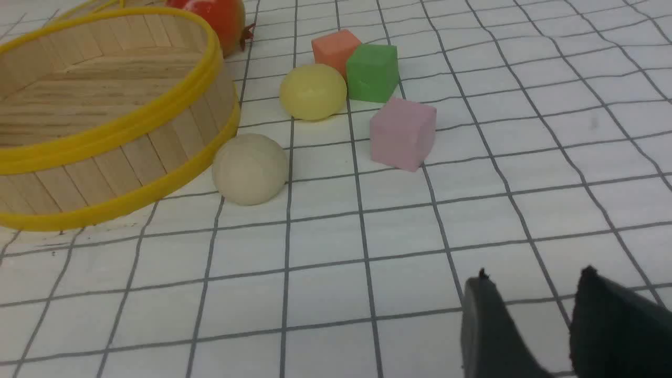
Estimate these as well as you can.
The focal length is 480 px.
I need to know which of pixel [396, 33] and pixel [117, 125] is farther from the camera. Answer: Pixel [396, 33]
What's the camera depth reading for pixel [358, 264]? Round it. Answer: 11 inches
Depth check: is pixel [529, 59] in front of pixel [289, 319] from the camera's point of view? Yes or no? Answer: No
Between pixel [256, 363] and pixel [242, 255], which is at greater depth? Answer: Pixel [242, 255]
